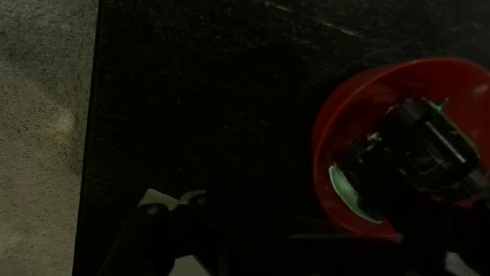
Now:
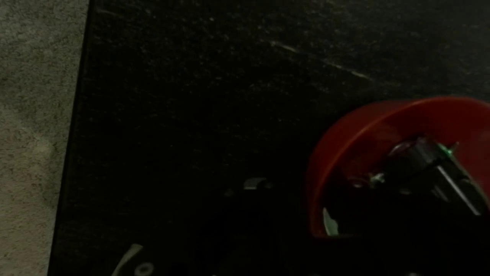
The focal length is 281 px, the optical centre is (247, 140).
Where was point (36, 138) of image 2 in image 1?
[59, 110]
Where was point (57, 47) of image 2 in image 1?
[74, 21]
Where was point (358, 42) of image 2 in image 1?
[347, 0]
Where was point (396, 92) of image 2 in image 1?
[383, 49]
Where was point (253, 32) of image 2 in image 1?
out of view
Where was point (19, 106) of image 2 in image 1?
[42, 79]
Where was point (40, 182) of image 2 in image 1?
[64, 151]
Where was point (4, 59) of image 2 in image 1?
[25, 33]
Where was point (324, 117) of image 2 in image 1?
[315, 74]
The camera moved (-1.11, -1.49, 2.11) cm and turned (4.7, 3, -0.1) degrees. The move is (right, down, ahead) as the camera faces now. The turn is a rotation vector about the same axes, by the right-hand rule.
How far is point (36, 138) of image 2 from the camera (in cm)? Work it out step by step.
Match in image 1: (59, 110)
Lens distortion: small
Without the rotation = (59, 110) rotated by (-4.7, -3, 0.1) degrees = (38, 132)
Disparity in y = 132 - 138 = -6 px, too small to triangulate
Depth: about 60.2 cm
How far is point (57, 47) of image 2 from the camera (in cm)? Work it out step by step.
Match in image 1: (74, 21)
Lens distortion: small
Without the rotation = (74, 21) rotated by (-4.7, -3, 0.1) degrees = (59, 44)
Disparity in y = 44 - 47 = -3 px, too small to triangulate
Depth: about 54.8 cm
